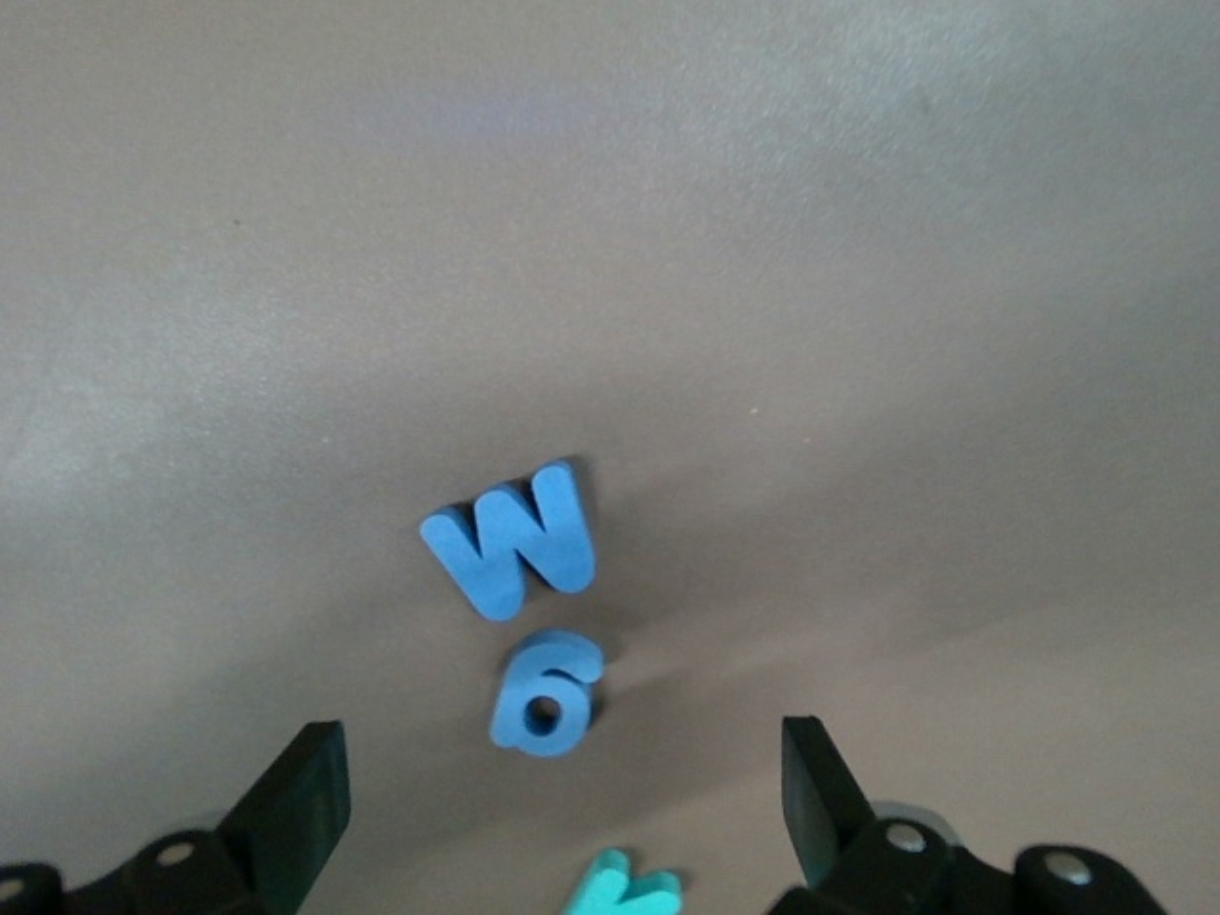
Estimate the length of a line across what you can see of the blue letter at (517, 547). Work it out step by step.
Actual size: about 3.5 cm
Edge pixels: (453, 575), (584, 519)
Size in pixels = sqrt((584 - 453)^2 + (575 - 519)^2) = 142 px
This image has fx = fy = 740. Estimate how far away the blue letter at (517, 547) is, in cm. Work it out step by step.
Depth = focal length * actual size / size in pixels = 740 * 3.5 / 142 = 18.2 cm
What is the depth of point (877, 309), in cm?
17.1
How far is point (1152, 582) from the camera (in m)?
0.19
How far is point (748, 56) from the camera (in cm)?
15.9
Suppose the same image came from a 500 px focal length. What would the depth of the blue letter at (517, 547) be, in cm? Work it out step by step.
Depth = focal length * actual size / size in pixels = 500 * 3.5 / 142 = 12.3 cm
